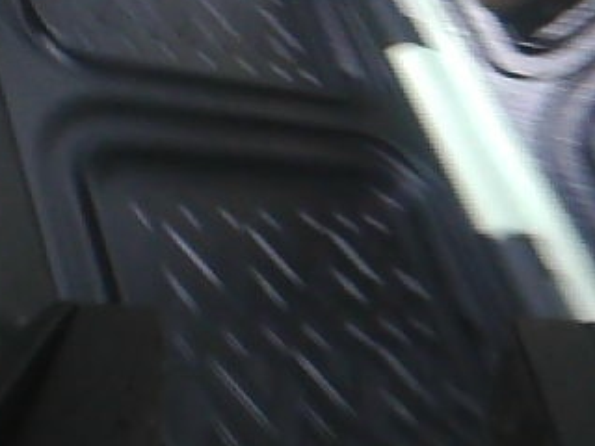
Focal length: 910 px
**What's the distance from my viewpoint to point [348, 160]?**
Around 27.7 centimetres.

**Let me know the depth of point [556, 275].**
That's 27.3 centimetres.

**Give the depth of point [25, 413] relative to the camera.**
The depth is 9.4 centimetres.

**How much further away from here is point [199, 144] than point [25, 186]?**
Depth difference is 3.6 centimetres.

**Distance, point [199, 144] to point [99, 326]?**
Roughly 13.9 centimetres.

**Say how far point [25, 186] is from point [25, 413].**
Close to 12.5 centimetres.

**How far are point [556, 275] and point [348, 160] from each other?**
I get 7.2 centimetres.

